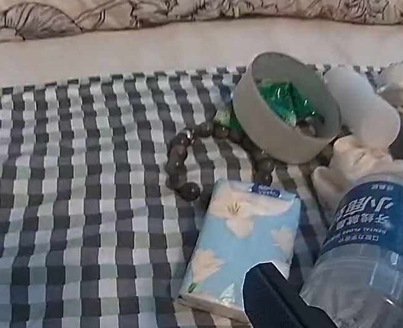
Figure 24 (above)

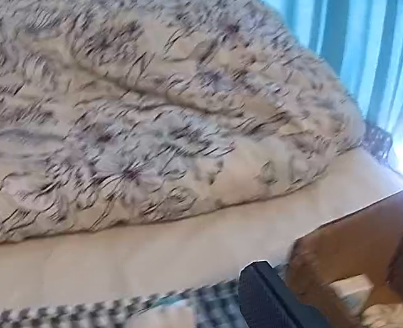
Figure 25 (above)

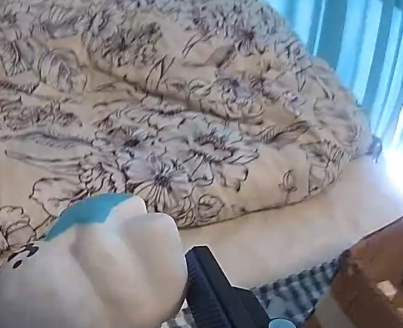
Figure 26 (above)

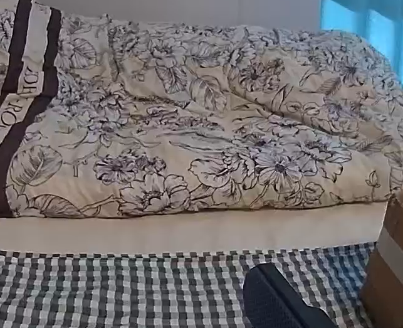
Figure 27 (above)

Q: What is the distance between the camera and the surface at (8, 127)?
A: 679 millimeters
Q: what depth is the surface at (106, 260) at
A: 498 millimeters
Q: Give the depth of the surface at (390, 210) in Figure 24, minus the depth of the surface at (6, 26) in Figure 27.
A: -614 millimeters
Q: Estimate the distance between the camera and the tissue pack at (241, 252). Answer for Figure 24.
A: 193 millimeters
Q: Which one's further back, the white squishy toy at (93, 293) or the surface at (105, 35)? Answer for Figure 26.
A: the surface at (105, 35)
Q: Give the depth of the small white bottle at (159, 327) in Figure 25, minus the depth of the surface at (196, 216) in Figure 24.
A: 82 millimeters
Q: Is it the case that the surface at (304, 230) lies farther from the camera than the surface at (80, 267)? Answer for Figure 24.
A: yes
